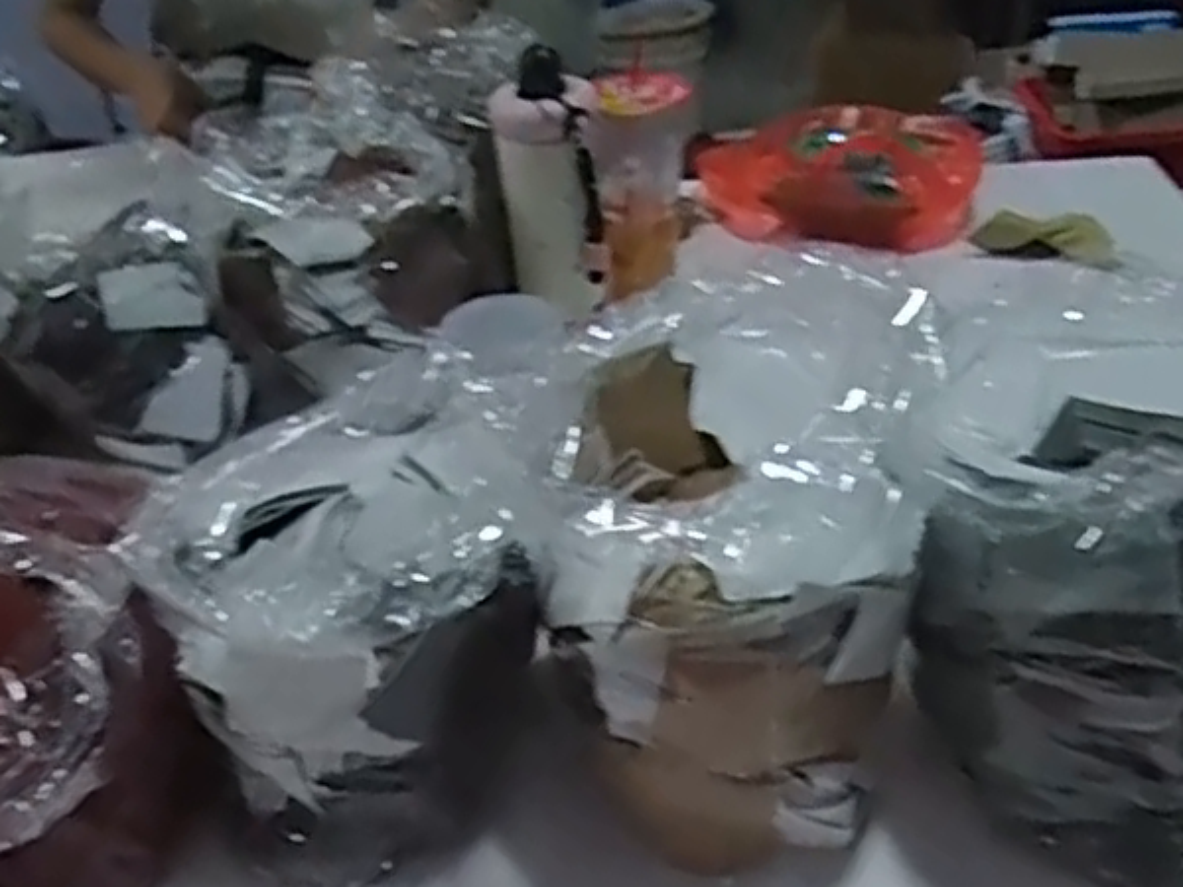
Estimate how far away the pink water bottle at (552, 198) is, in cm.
94.0
